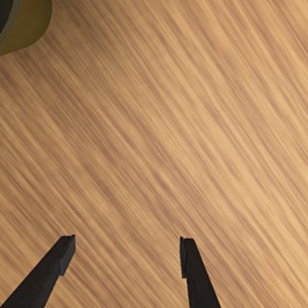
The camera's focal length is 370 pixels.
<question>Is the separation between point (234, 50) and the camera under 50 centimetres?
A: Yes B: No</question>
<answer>A: Yes</answer>
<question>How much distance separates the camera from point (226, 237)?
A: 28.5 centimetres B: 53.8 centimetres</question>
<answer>A: 28.5 centimetres</answer>
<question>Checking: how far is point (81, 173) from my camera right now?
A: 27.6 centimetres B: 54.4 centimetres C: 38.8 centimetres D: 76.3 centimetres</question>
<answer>A: 27.6 centimetres</answer>
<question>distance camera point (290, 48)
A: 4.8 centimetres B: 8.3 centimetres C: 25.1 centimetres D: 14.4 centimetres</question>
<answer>C: 25.1 centimetres</answer>
